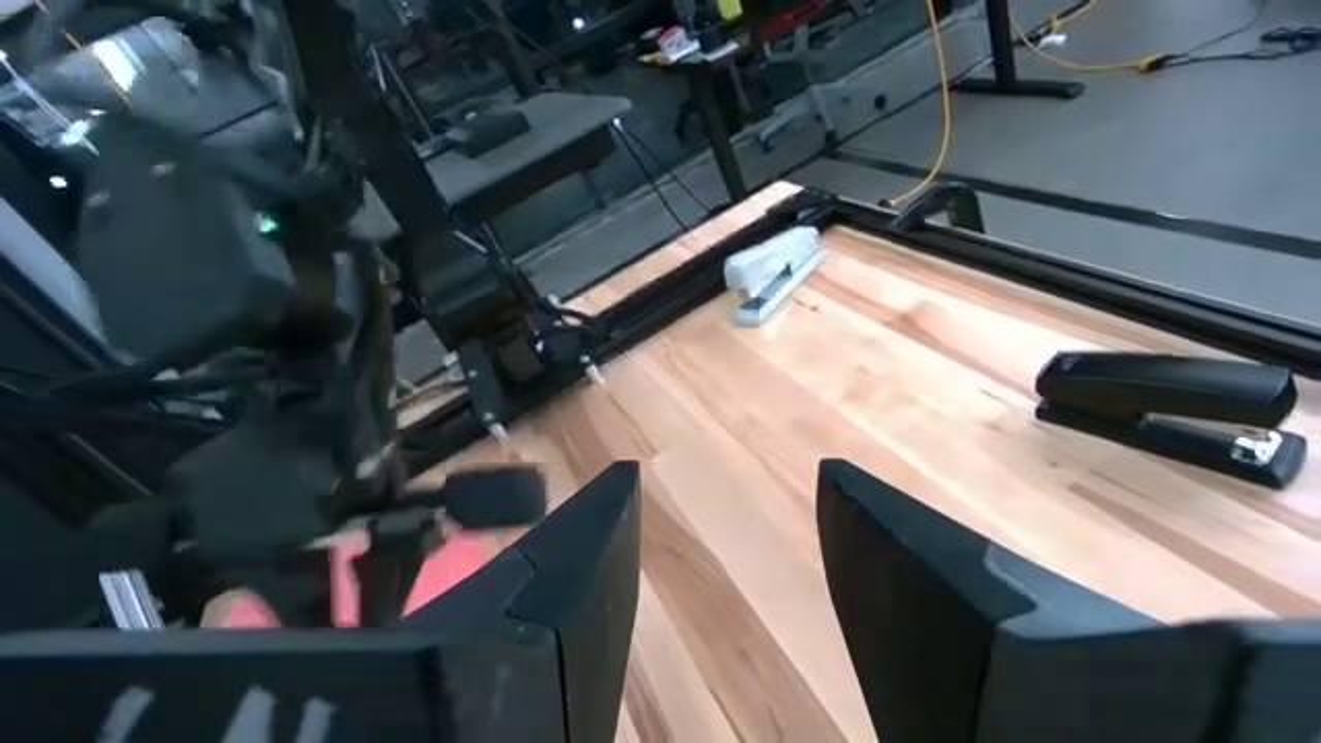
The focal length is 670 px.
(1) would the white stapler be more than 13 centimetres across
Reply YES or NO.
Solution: NO
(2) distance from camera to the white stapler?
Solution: 64.6 centimetres
